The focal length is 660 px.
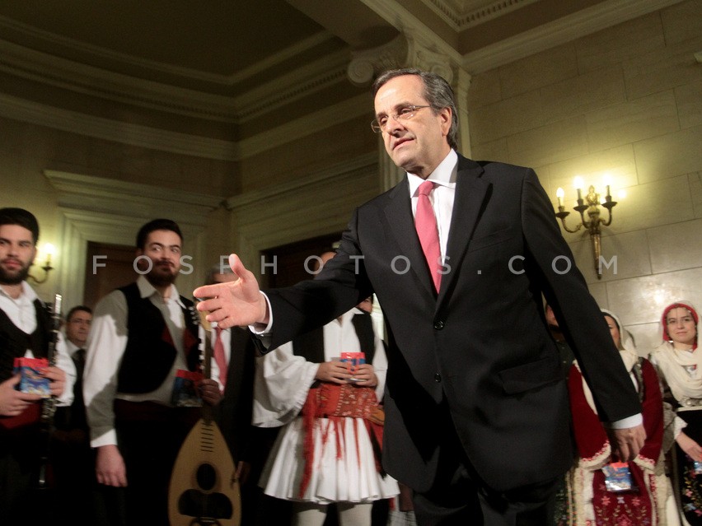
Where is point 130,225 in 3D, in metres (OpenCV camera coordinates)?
(-2.35, -0.40, 7.05)

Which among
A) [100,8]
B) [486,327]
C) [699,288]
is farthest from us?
[100,8]

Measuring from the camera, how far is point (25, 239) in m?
2.91

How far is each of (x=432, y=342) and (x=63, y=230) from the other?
605 cm

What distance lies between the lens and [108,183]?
688 centimetres

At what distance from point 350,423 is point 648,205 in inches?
118

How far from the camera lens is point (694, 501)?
151 inches

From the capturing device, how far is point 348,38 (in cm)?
528

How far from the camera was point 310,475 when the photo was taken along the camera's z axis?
2925 mm

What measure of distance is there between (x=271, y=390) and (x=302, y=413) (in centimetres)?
19

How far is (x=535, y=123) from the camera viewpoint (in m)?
5.45

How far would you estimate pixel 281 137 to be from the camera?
24.6ft

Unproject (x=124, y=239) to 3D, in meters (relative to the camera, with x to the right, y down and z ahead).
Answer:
(-2.40, -0.24, 6.97)

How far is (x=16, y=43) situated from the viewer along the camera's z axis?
6533 mm

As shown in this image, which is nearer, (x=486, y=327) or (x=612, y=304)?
(x=486, y=327)

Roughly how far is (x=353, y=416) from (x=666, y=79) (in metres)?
3.60

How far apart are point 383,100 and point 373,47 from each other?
3.92 metres

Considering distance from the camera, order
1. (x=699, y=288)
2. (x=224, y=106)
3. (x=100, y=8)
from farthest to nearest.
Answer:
(x=224, y=106) → (x=100, y=8) → (x=699, y=288)

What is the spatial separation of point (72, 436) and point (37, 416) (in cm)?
102

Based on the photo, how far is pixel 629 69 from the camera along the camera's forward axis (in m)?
5.06

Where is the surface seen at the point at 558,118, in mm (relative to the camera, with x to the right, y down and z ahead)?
(1686, -1173, 5339)

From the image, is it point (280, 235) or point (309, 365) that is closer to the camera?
point (309, 365)
